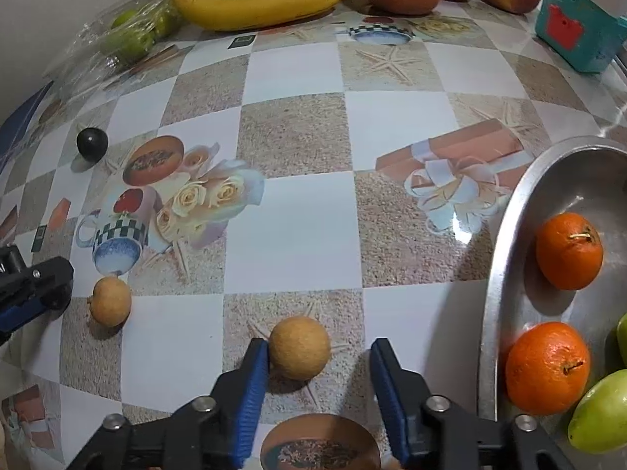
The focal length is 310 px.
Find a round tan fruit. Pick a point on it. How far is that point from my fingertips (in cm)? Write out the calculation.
Where the fingertips would meet: at (319, 352), depth ~ 12.9 cm
Round tan fruit: at (299, 347), depth ~ 11.3 cm
Ahead = object depth - fingertip depth = 11.3 - 12.9 = -1.6 cm
Right of the fingertips ~ -0.7 cm
Down from the fingertips ~ -0.7 cm
Distance = sqrt(ahead**2 + right**2 + down**2) = sqrt((-1.6)**2 + (-0.7)**2 + (-0.7)**2) = 1.9 cm
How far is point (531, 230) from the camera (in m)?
0.12
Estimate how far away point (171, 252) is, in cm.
15.5
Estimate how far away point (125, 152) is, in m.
0.18
